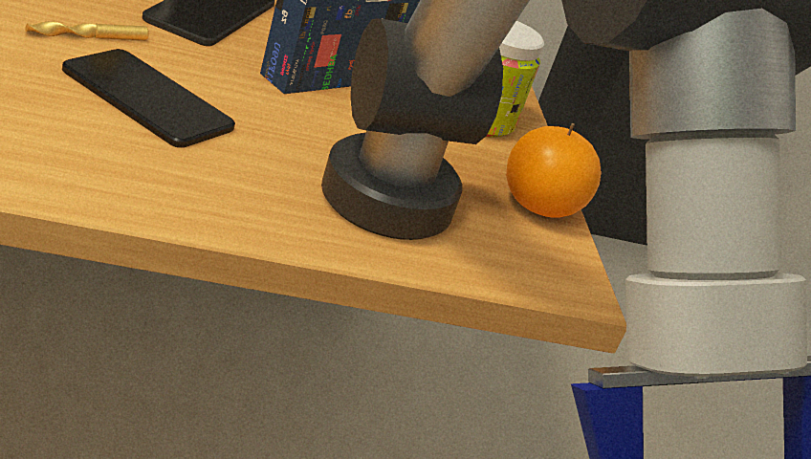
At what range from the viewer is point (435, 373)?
1.748 metres

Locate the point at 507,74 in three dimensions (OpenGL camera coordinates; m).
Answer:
(0.092, 0.140, -0.945)

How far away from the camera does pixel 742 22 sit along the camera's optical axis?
1.271 feet

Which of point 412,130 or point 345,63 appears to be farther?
point 345,63

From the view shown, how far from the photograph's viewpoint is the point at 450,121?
75.8 centimetres

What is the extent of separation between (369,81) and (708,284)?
414 millimetres

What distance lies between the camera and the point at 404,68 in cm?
73.0

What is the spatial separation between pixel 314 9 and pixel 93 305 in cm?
90.6

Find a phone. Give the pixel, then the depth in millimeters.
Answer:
(149,98), 851 millimeters

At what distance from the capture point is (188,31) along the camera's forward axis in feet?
3.203

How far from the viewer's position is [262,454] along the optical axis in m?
1.489

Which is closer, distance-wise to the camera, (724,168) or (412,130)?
(724,168)

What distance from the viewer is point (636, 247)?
2307mm

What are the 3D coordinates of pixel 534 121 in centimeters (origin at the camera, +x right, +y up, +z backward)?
(12.8, 10.7, -104.6)

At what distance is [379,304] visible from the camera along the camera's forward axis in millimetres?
757

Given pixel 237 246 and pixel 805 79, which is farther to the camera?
pixel 805 79

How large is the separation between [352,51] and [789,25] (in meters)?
0.608

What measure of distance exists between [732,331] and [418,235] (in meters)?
0.419
